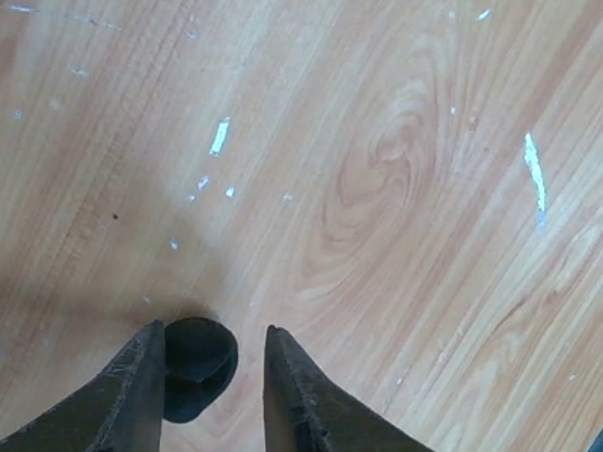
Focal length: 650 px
Measured from the camera, the closer of pixel (x=469, y=54) and pixel (x=193, y=189) is pixel (x=193, y=189).
Pixel (x=460, y=276) appears at a camera distance of 204 mm.
In this image, the depth of pixel (x=159, y=381) is roughly 129 mm.
